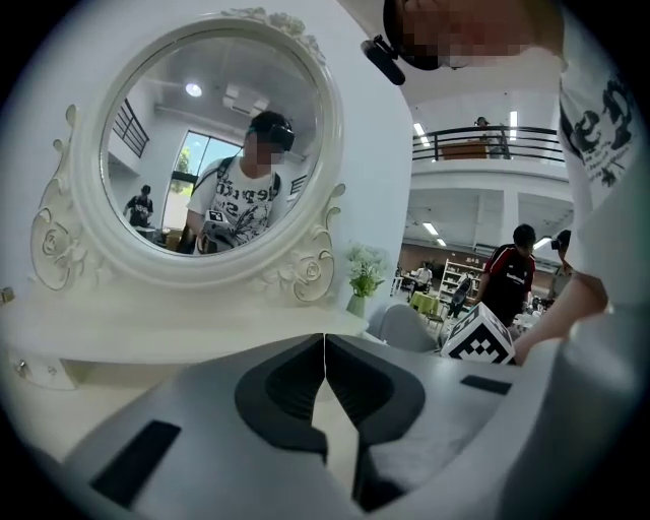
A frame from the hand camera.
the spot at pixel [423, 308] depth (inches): 126.0
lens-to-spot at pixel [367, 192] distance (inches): 19.1
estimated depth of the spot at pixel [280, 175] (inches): 11.8
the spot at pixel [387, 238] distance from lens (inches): 26.4
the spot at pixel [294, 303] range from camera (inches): 13.6
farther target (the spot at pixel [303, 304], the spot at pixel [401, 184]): spot at pixel [401, 184]
